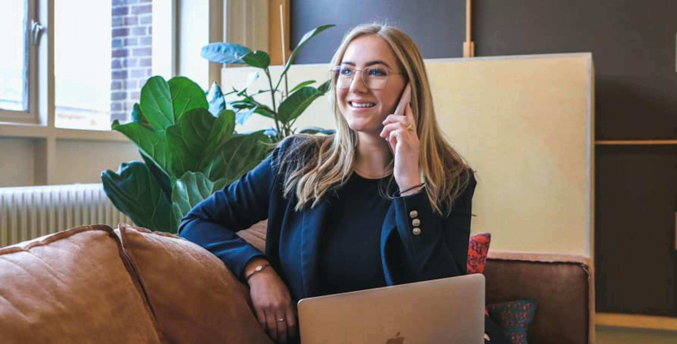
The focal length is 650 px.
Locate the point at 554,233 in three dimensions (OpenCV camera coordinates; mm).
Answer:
(1011, 287, 3057)

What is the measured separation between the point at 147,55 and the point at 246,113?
185 cm

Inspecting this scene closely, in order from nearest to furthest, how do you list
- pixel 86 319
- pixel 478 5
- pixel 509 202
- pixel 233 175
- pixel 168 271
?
pixel 86 319 < pixel 168 271 < pixel 233 175 < pixel 509 202 < pixel 478 5

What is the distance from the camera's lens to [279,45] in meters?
4.85

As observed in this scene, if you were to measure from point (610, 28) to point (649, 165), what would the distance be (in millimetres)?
898

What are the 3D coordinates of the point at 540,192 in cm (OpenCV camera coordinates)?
(95, 10, 306)

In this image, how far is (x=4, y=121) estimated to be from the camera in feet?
9.93

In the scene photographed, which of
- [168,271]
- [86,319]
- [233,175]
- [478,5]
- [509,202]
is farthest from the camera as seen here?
[478,5]

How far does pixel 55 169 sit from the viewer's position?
335 cm

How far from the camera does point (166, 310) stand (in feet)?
3.60

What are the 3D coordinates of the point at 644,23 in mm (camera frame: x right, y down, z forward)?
(1924, -936, 4105)

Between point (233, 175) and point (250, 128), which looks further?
point (250, 128)

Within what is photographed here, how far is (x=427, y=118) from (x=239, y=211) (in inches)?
20.7

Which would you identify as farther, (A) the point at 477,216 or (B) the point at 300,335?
(A) the point at 477,216

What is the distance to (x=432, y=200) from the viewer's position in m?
1.53

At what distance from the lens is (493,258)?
2086 mm

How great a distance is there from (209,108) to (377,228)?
120 cm

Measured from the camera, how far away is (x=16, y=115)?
3.12 m

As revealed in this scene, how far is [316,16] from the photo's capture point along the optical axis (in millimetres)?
4793

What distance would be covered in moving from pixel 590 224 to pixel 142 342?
2485 mm

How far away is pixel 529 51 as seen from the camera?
435cm

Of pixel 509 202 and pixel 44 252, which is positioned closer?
pixel 44 252

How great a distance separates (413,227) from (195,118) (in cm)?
99
